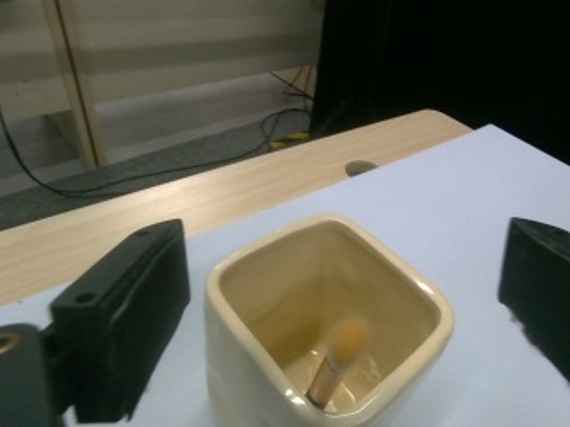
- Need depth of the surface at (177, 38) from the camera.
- The surface at (177, 38) sits about 1.3 meters away.
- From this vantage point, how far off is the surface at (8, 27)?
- Close to 1.0 meters.
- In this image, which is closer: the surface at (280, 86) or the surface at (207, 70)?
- The surface at (207, 70) is closest.
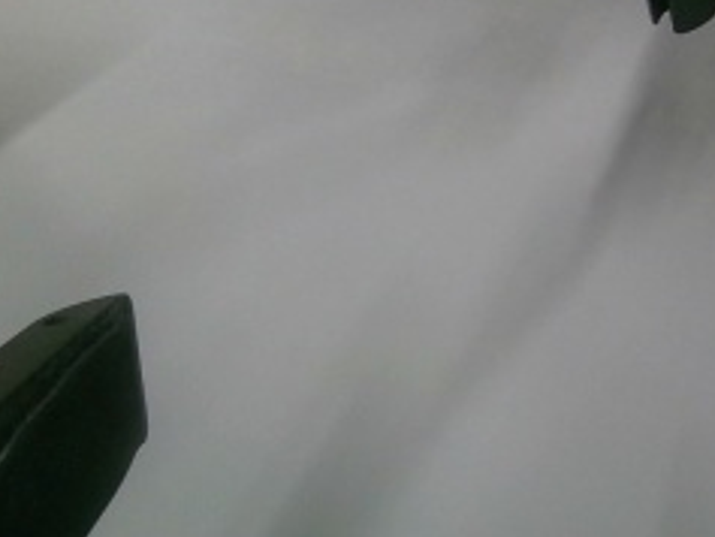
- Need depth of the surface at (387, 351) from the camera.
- The surface at (387, 351) sits about 0.2 meters away.
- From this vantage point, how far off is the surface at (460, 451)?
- Close to 0.2 meters.
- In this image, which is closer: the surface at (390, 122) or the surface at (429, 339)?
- The surface at (429, 339) is closest.
